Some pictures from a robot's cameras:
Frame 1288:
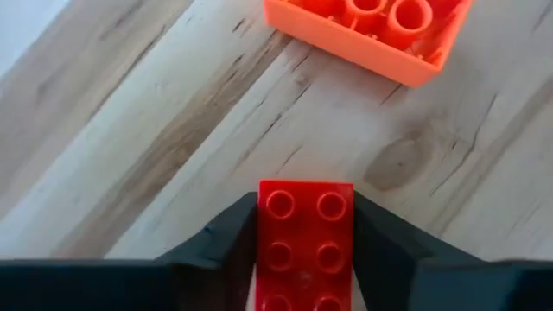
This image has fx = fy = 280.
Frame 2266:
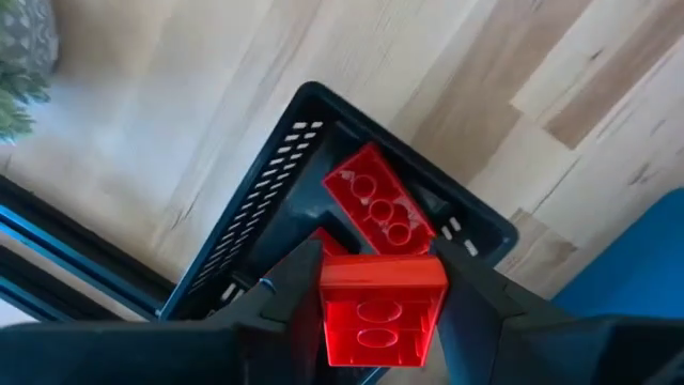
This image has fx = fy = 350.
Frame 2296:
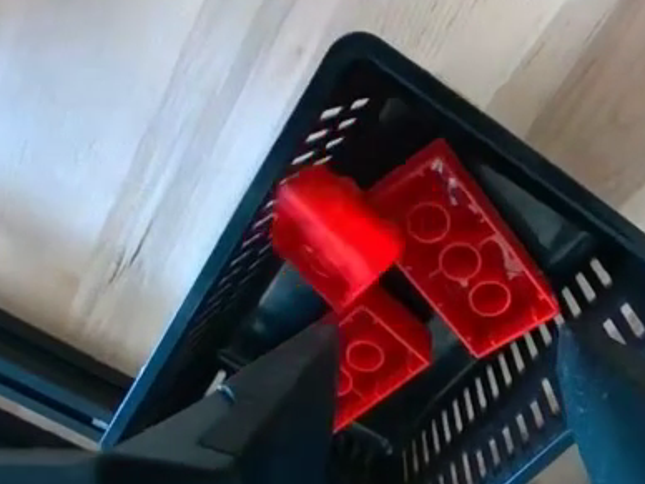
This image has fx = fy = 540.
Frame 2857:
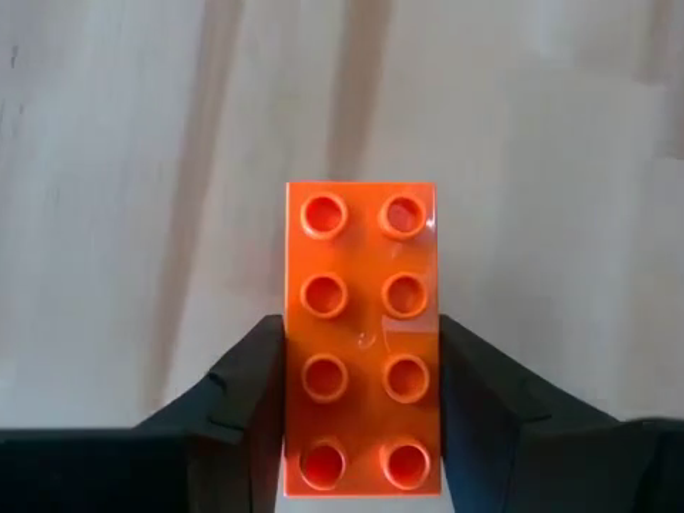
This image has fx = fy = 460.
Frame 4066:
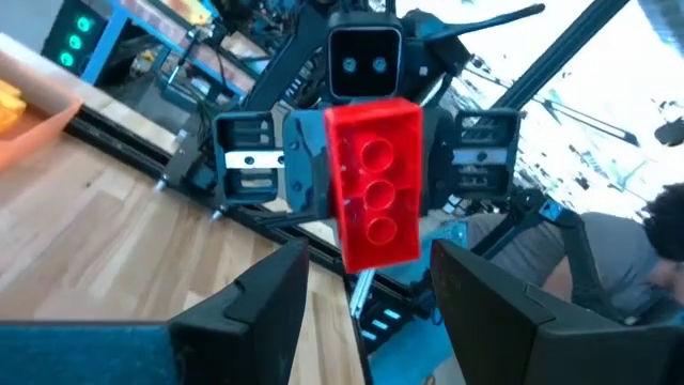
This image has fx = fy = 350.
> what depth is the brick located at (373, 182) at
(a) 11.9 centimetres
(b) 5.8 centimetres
a
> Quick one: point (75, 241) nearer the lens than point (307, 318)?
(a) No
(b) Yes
b
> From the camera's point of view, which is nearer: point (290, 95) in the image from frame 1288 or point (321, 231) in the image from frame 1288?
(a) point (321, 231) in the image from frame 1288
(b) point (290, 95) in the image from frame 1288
a
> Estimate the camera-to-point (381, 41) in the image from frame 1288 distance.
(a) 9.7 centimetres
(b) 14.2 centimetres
a
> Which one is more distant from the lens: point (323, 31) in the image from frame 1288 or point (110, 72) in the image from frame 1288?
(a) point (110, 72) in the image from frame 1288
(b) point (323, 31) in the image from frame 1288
a
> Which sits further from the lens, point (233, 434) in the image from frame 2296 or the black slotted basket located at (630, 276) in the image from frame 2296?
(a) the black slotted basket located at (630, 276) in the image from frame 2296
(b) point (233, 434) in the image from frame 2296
a
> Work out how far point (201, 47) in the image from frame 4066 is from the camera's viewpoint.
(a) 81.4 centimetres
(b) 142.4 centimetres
b
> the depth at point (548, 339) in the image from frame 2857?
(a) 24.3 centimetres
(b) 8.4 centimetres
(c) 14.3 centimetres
c
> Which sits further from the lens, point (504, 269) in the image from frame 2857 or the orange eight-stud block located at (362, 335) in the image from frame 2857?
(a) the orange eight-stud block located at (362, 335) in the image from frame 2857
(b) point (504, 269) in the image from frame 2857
b
